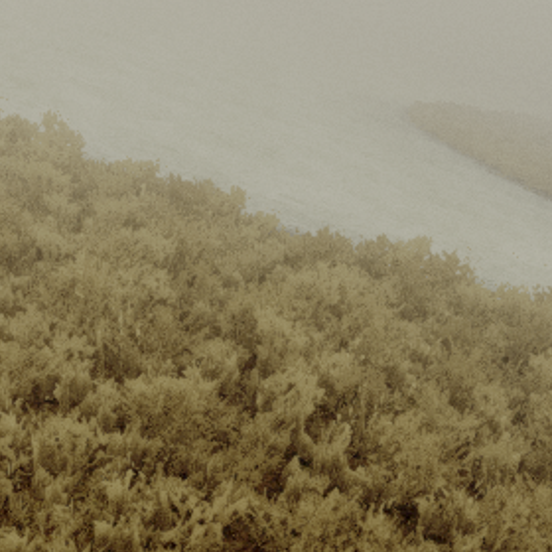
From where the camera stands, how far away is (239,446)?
4659 millimetres

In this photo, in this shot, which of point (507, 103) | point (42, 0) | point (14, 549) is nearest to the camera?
point (14, 549)

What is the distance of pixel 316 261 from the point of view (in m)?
8.30

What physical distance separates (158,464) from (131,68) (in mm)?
17765

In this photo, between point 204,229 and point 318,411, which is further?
point 204,229

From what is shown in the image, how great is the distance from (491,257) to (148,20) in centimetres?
2555

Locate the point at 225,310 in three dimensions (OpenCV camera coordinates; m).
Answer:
(-0.46, 0.34, 6.29)

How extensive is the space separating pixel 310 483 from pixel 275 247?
4298 millimetres

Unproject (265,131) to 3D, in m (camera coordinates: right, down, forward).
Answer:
(-0.20, -3.89, 17.27)

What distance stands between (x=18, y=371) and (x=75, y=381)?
1.36ft

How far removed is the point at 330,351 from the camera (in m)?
6.46

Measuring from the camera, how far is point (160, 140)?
13666 millimetres

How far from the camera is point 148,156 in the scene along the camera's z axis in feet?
39.9

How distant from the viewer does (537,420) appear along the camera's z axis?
5.82 meters

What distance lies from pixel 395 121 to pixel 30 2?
14.6 meters

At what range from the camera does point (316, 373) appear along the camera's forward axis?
5.87 meters

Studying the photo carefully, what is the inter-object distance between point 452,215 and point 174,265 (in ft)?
29.4

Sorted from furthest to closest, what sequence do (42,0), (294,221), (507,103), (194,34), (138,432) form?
(507,103)
(194,34)
(42,0)
(294,221)
(138,432)

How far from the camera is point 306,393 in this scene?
5.27 m

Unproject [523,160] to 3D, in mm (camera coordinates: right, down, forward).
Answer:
(8733, -4056, 21252)

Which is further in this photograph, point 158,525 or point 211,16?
point 211,16

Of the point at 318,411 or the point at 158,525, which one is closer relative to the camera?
the point at 158,525

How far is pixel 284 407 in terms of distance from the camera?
551 cm
